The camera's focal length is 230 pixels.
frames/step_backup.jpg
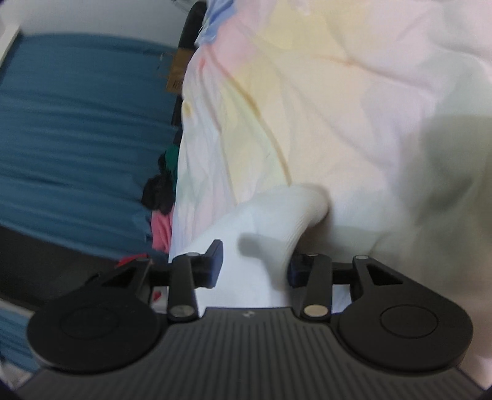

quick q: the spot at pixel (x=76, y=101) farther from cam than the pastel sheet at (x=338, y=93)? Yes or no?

Yes.

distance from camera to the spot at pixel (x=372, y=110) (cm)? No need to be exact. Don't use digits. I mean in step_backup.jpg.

Fourteen centimetres.

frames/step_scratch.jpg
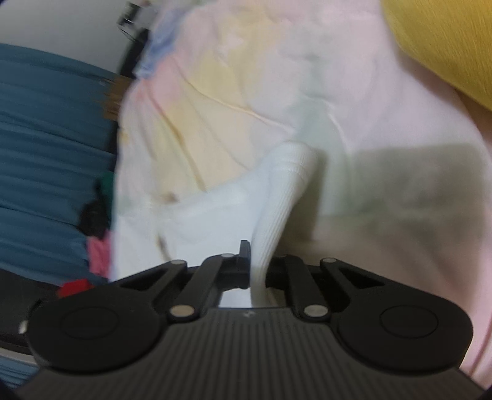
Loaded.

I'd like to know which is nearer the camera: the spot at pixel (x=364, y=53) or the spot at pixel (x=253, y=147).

The spot at pixel (x=364, y=53).

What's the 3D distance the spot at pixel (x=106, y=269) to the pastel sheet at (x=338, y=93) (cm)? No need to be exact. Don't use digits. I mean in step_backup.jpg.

Two hundred centimetres.

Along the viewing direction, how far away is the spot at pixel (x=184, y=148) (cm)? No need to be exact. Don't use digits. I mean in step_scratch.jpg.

Thirty-three centimetres.

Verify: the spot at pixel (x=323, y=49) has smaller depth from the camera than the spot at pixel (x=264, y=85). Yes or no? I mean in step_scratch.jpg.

Yes.

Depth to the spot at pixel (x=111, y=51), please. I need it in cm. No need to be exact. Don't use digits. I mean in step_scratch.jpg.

One hundred twenty-eight centimetres.

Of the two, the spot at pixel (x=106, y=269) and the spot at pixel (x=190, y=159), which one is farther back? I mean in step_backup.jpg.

The spot at pixel (x=106, y=269).

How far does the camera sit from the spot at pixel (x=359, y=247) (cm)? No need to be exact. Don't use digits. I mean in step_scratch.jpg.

Fifteen centimetres.

